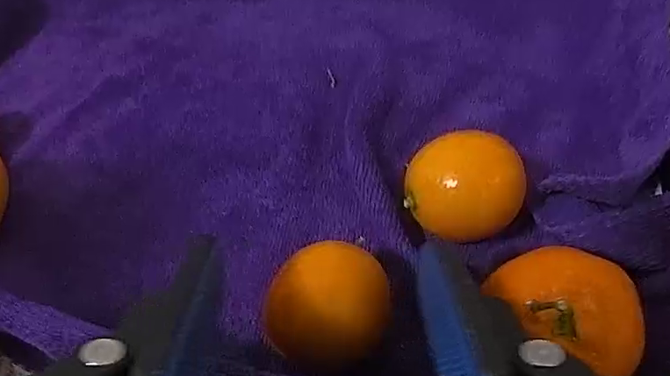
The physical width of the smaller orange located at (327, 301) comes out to 2.9cm.
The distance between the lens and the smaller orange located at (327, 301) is 11.7cm.
